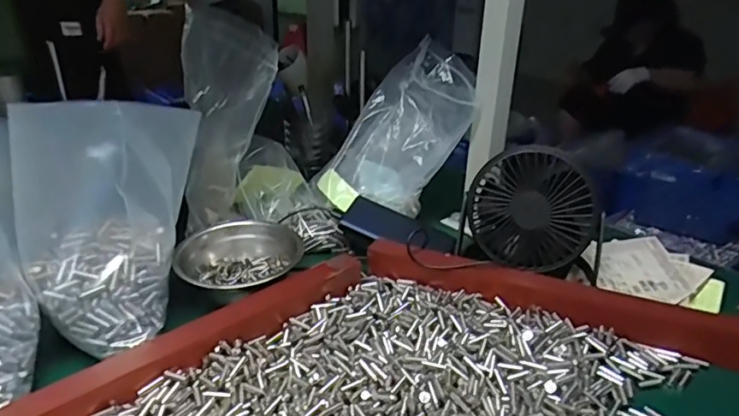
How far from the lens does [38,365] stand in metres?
0.468

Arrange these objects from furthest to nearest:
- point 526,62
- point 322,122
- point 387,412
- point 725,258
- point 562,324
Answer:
1. point 526,62
2. point 725,258
3. point 322,122
4. point 562,324
5. point 387,412

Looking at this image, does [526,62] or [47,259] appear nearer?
[47,259]

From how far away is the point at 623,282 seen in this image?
0.568 metres

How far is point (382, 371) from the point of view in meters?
0.447

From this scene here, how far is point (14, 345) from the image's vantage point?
1.403ft

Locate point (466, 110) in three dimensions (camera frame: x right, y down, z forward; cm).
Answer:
(11.0, -11.0, 62.5)

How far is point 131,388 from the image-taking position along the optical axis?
1.408 feet

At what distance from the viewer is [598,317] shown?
19.98 inches

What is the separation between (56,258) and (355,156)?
348 mm

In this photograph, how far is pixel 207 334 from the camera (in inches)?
18.75

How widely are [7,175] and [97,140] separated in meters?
0.069

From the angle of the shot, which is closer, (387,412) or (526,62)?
(387,412)

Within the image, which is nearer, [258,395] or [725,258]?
[258,395]

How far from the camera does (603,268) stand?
595mm

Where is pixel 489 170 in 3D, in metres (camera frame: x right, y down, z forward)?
(0.126, -0.039, 0.576)

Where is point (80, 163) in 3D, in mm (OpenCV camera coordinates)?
(-233, -36, 446)

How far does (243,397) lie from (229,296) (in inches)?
5.37

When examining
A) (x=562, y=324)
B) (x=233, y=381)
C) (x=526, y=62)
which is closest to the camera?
(x=233, y=381)

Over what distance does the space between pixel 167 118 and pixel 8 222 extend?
0.156 m

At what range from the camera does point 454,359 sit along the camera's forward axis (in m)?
0.456

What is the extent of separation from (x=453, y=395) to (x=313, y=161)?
1.407 feet

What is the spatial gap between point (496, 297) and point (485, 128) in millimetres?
193
